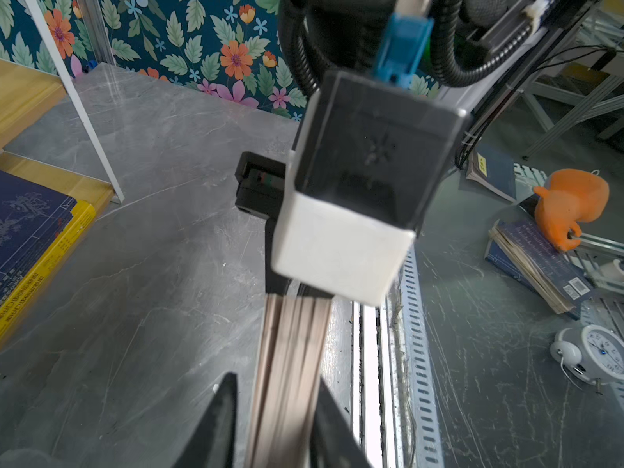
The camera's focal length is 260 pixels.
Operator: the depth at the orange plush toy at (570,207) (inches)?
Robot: 26 in
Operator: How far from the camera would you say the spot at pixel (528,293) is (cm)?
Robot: 59 cm
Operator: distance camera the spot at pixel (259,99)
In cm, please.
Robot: 75 cm
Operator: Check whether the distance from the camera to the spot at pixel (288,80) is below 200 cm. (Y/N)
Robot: Y
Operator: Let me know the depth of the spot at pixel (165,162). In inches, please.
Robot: 20 in
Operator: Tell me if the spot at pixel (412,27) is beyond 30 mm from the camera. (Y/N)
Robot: Y
